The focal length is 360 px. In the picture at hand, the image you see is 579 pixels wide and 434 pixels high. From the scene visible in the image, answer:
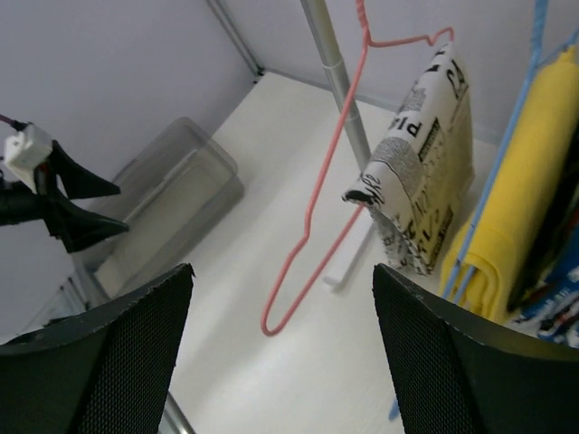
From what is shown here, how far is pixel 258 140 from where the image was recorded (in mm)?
853

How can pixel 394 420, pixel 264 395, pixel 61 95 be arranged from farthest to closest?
pixel 61 95 > pixel 264 395 > pixel 394 420

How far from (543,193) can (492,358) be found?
0.305 m

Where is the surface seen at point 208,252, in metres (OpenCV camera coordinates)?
(-0.173, 0.070, 0.761)

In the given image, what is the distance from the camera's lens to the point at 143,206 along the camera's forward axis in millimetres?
910

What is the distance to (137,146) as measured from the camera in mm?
889

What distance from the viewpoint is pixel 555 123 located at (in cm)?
30.5

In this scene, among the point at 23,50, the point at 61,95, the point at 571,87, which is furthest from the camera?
the point at 61,95

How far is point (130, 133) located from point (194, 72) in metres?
0.224

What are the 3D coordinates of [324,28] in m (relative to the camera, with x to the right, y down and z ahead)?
(0.032, -0.175, 0.321)

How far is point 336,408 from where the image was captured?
1.718ft

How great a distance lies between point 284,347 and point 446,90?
45.3cm

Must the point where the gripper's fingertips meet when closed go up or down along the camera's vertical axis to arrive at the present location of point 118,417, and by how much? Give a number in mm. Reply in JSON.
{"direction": "down", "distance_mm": 26}

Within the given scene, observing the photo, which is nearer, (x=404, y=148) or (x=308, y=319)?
(x=404, y=148)

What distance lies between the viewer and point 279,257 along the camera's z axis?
0.683m

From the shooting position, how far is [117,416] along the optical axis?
0.268 feet

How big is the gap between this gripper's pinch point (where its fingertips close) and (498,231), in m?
0.204

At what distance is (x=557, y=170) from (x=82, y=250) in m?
0.570

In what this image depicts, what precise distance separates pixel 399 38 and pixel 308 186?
0.311 metres

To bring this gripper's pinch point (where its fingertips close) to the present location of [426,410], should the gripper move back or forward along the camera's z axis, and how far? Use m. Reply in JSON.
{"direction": "back", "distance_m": 0.058}

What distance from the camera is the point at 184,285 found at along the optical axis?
133 mm

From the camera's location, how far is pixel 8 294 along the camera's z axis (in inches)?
33.03

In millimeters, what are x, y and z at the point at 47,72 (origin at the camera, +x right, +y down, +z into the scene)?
(-481, -293, 697)

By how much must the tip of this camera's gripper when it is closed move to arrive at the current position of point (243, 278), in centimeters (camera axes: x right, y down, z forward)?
(-8.5, 9.3, 54.6)

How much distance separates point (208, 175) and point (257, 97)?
0.249m

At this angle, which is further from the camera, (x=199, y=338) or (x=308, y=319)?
(x=199, y=338)

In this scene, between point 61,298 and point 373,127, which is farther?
point 61,298
